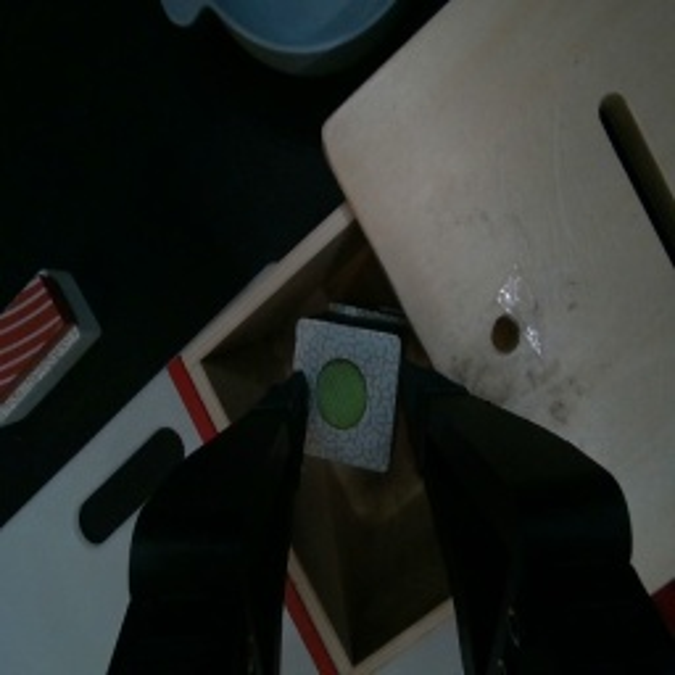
Find a toy sushi roll and give the pixel.
[346, 391]
Find the wooden box. Give the pixel, then the depth in millimeters.
[502, 183], 138 millimetres
